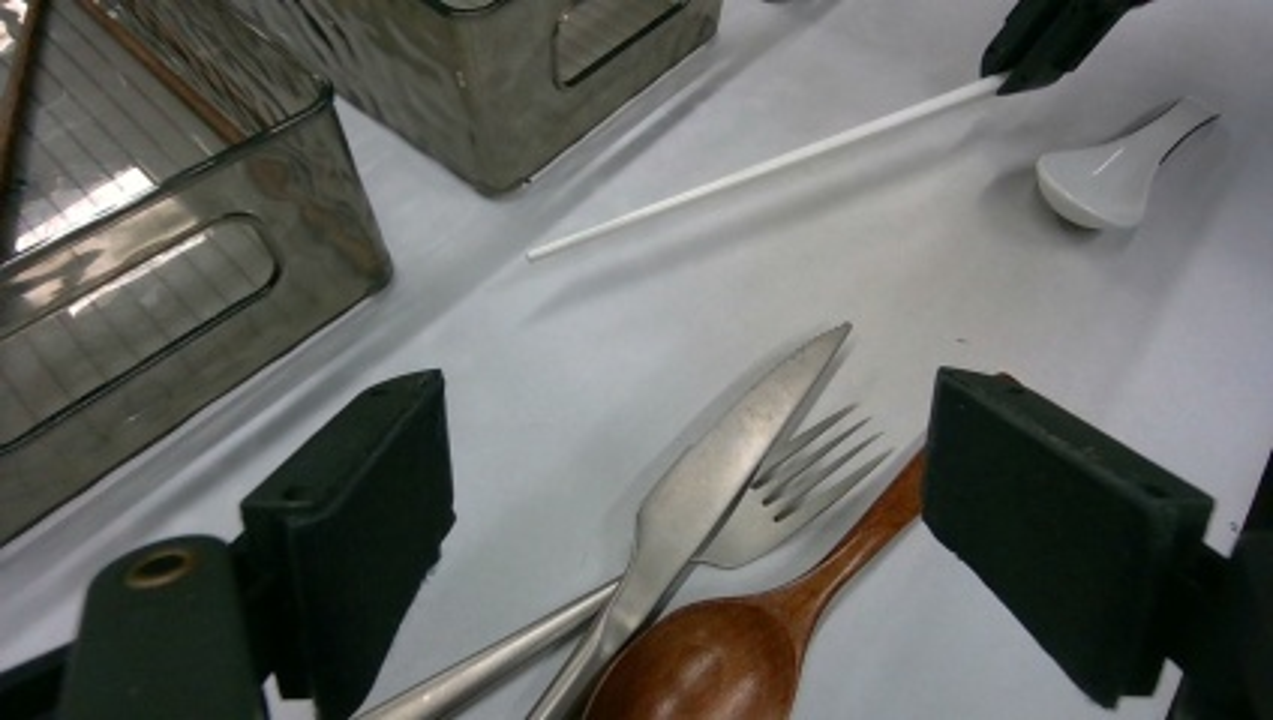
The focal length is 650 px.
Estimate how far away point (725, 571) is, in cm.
18.7
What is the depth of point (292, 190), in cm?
17.1
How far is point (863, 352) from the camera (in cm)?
22.7
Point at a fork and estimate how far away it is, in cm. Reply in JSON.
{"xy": [779, 505], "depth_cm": 19.7}
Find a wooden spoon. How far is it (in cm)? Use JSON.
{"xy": [710, 667], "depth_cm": 16.3}
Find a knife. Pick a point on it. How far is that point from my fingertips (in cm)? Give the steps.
Where the fingertips would meet: at (691, 404), depth ≈ 11.4 cm
Knife: at (686, 505), depth ≈ 18.8 cm
Forward = object depth - fingertip depth = 18.8 - 11.4 = 7.4 cm
Right of the fingertips ≈ 0.5 cm
Down from the fingertips ≈ 3.4 cm
Total distance = √(forward² + right² + down²) = √(7.4² + 0.5² + 3.4²) = 8.2 cm
